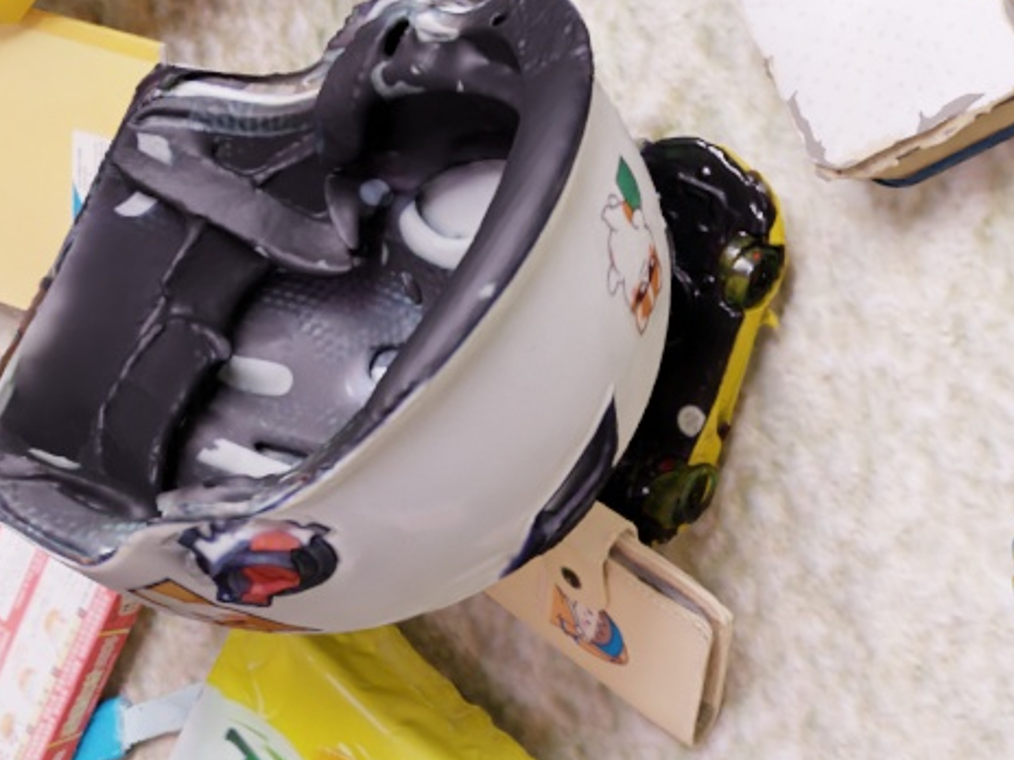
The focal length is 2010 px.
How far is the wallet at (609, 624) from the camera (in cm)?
73.5
